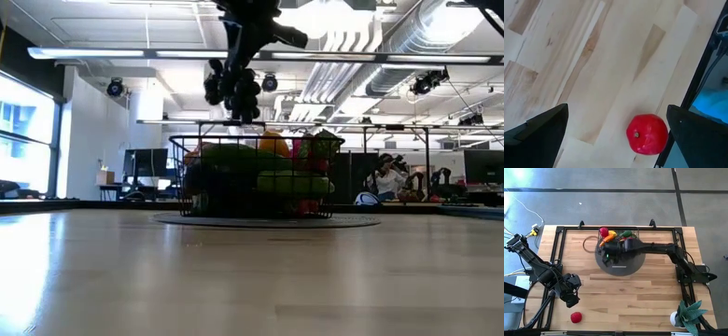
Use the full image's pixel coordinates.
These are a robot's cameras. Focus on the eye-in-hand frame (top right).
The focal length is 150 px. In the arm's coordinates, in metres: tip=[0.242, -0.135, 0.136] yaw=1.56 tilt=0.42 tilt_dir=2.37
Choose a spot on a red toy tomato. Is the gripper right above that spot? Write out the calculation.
Red toy tomato: pixel (646, 134)
Going straight down, the gripper lands at: (586, 92)
Offset right in the picture ~ 0.082 m
Offset up in the picture ~ -0.061 m
Picture right, in the arm's axes = (cos(yaw), sin(yaw)) = (cos(1.56), sin(1.56)) = (0.011, 1.000)
Picture up, in the arm's axes = (-sin(yaw), cos(yaw)) = (-1.000, 0.011)
Move = offset right * picture right + offset up * picture up = 0.082 * (0.011, 1.000) + (-0.061) * (-1.000, 0.011) = (0.062, 0.081) m
Goal = tip + move = (0.242, -0.135) + (0.062, 0.081) = (0.304, -0.054) m
Length of the move = sqrt(0.062**2 + 0.081**2) = 0.102 m
Lined up (within 0.02 m)? 0.102 >= 0.02, so no
